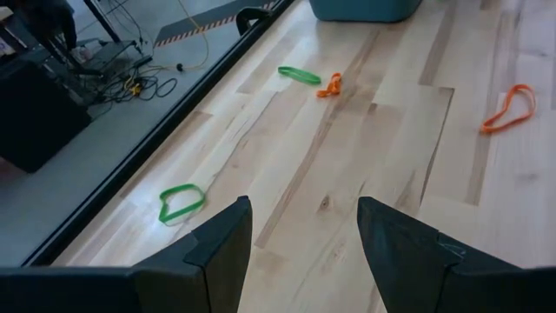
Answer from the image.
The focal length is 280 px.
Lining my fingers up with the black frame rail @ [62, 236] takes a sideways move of 27.8 cm left.
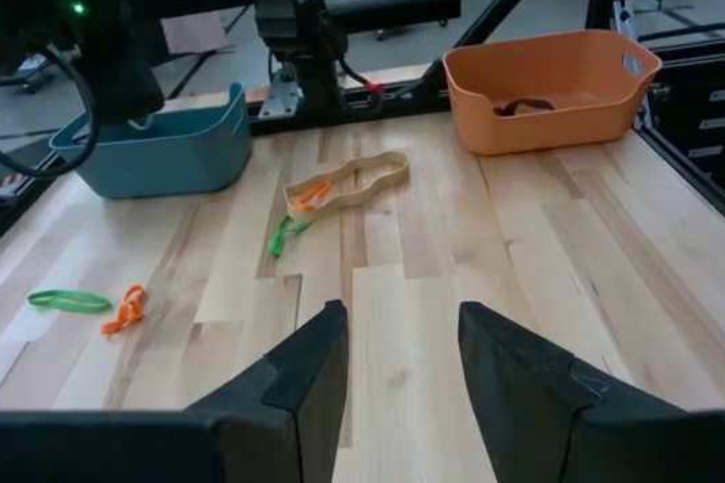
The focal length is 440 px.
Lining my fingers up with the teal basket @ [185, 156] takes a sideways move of 20.1 cm left.
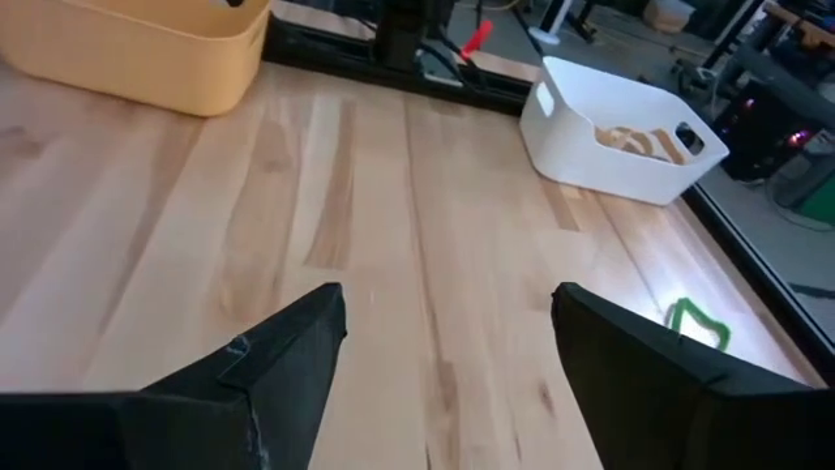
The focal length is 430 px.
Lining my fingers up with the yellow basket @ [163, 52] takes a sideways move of 20.2 cm left.
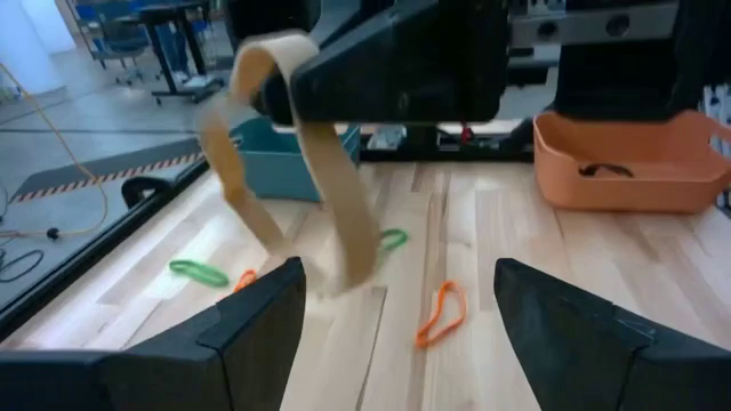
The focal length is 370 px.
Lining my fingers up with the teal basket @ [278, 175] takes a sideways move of 13.4 cm left.
